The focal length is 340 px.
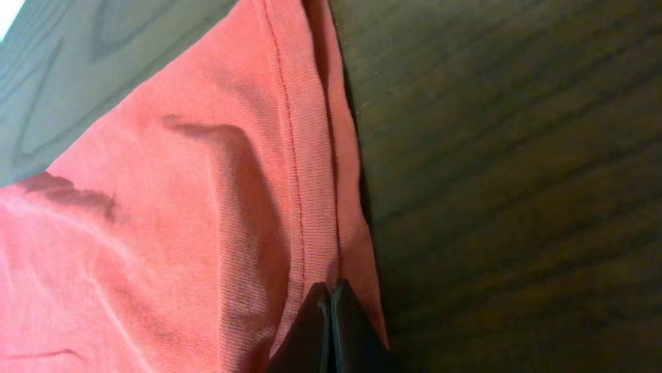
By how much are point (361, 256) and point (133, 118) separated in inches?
5.08

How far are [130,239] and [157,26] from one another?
100 millimetres

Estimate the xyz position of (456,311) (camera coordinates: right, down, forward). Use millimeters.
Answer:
(32, 31, 83)

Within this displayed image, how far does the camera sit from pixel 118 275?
0.536ft

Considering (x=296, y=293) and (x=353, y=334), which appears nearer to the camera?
(x=353, y=334)

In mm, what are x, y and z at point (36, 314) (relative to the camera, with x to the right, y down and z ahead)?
(-190, 84, 217)

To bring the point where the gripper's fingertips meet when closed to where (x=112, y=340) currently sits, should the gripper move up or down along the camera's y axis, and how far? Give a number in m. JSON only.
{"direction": "down", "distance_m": 0.044}

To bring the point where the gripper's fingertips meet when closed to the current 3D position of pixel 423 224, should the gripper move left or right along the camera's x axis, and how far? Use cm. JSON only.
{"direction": "right", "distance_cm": 2.5}

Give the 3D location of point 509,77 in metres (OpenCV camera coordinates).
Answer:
(0.042, -0.025, 0.078)

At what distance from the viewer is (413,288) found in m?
0.09

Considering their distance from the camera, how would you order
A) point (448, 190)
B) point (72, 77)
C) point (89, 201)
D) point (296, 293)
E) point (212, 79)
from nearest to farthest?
point (448, 190) → point (296, 293) → point (212, 79) → point (89, 201) → point (72, 77)

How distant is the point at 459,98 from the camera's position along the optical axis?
0.08 meters

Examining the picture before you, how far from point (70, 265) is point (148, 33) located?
13.8 cm

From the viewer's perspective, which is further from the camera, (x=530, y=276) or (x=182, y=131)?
(x=182, y=131)

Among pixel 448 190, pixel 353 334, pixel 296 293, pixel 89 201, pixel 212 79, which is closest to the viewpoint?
pixel 353 334

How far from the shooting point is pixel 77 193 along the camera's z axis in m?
0.19

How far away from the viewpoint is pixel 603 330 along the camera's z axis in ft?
0.22

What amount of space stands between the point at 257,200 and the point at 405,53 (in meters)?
0.07

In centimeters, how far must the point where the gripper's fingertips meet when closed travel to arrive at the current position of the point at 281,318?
2.3

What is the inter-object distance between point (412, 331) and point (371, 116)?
0.06 m

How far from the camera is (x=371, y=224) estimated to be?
0.10 meters

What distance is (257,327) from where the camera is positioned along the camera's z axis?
110 millimetres

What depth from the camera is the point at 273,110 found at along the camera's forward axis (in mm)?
114

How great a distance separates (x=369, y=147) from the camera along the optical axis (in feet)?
0.32

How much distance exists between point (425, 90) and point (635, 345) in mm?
70

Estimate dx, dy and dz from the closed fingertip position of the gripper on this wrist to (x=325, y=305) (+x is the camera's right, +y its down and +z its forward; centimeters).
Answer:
(0.0, -0.7, -1.7)

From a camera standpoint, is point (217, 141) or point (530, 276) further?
point (217, 141)
